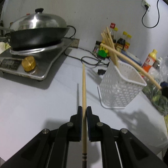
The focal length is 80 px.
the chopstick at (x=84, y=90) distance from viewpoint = 15 centimeters
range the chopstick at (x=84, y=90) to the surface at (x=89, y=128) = 8 centimeters
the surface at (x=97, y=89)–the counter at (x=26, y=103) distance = 24 centimeters
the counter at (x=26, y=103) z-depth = 17 centimeters
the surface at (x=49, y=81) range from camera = 26 centimeters
